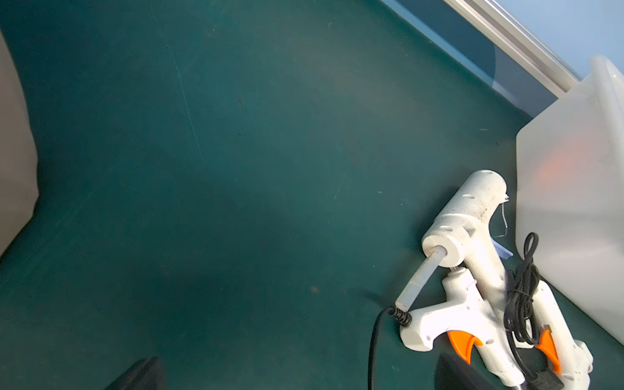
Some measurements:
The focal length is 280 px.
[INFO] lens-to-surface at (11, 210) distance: 0.130 metres
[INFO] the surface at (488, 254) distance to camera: 0.268 metres
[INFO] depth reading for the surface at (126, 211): 0.171 metres
